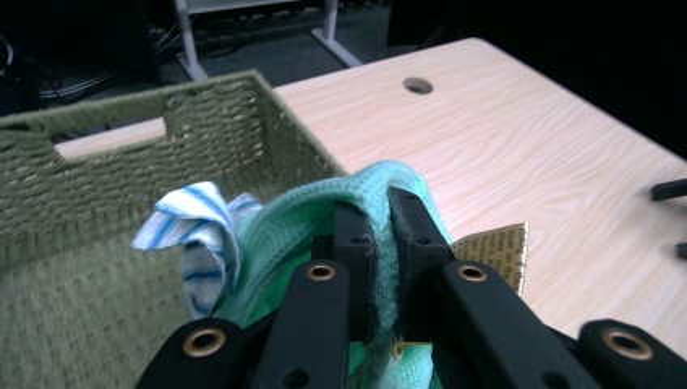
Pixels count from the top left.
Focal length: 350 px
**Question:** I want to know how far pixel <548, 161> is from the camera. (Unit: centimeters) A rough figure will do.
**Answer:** Around 48 cm

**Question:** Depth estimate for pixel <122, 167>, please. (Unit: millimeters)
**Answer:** Around 312 mm

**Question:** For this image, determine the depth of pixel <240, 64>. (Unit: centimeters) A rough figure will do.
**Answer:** Around 178 cm

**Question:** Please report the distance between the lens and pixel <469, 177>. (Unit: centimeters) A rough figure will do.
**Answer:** Around 44 cm

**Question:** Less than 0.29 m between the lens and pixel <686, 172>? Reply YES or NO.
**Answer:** NO

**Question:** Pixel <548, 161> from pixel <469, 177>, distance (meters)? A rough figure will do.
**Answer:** Around 0.13 m

